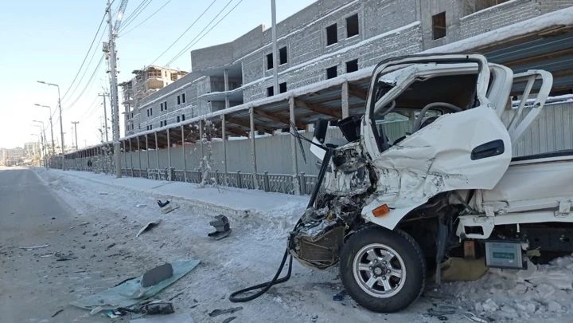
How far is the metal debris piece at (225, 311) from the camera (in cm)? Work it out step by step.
Endpoints: (208, 314), (242, 307)
Real size ≈ 40.3 cm
Size in the image = √((242 − 208)² + (314 − 307)²) = 35 px
Focal length ≈ 370 px
Depth = focal length × real size / size in the image = 370 × 40.3 / 35 = 426.0 cm
